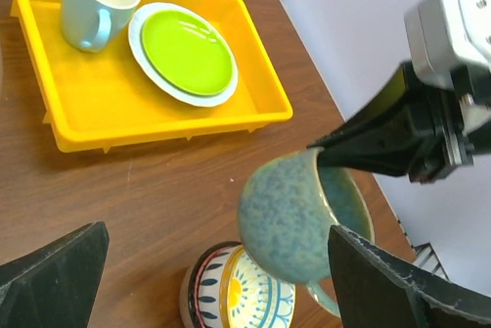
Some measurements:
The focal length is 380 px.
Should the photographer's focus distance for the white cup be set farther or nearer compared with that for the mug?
farther

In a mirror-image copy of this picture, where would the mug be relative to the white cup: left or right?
left

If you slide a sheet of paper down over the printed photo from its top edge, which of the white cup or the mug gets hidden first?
the white cup

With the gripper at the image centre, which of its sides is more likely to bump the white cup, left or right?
left

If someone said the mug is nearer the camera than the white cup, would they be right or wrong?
right

